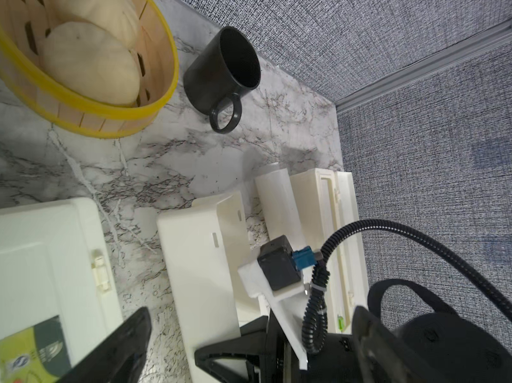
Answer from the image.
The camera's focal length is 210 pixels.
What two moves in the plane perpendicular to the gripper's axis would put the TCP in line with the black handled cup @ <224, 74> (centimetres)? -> You'd move 2.9 cm to the left and 9.5 cm up.
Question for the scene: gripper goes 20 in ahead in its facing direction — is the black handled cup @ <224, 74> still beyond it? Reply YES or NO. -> NO
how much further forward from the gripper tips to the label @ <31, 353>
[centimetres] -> Roughly 1.6 cm.
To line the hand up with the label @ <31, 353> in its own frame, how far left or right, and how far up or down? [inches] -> The in-plane displacement from the gripper axis to the label @ <31, 353> amounts to 5.3 in to the left and 2.2 in down.
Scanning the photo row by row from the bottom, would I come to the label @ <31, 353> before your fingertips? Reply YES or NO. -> YES.
